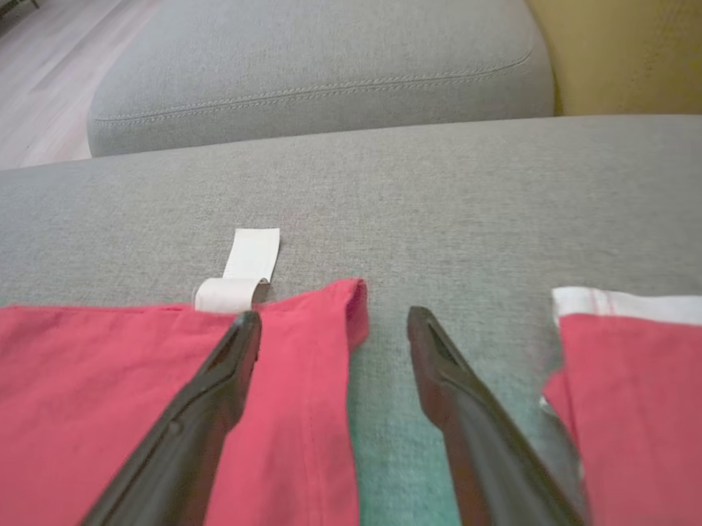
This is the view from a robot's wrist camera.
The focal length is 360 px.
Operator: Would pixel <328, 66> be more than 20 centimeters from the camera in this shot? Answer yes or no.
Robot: Yes
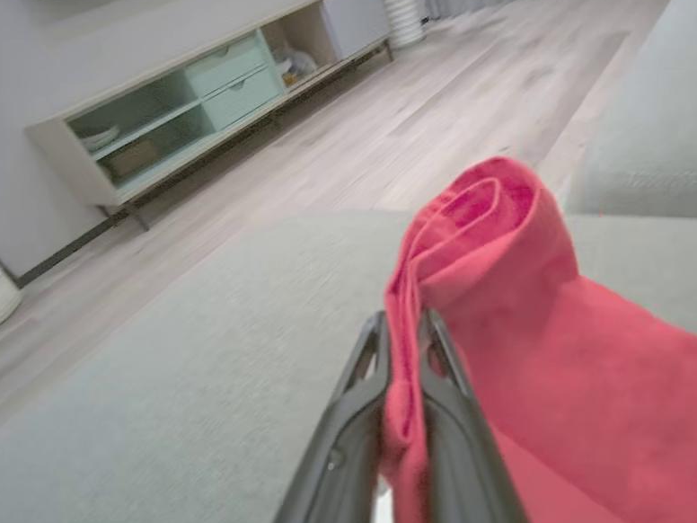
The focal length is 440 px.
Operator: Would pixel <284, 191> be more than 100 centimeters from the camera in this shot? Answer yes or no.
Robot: Yes
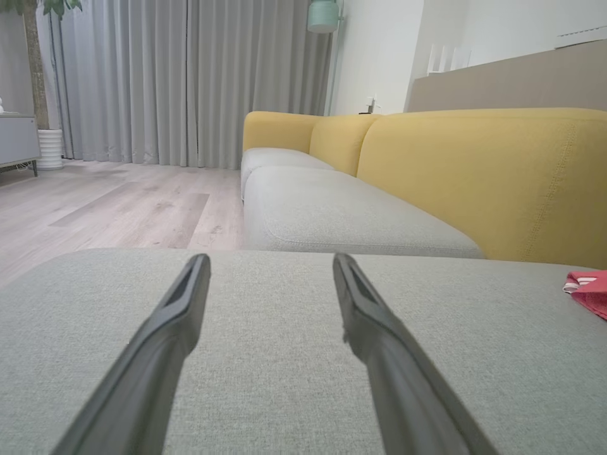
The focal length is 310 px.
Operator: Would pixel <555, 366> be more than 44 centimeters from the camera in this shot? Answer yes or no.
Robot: No
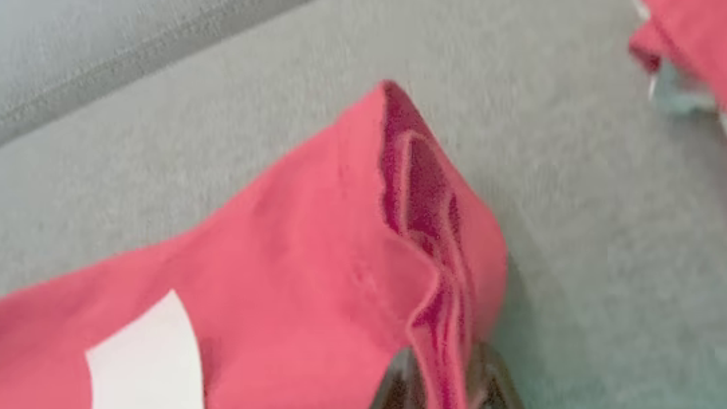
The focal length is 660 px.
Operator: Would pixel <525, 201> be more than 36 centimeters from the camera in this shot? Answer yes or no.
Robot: No
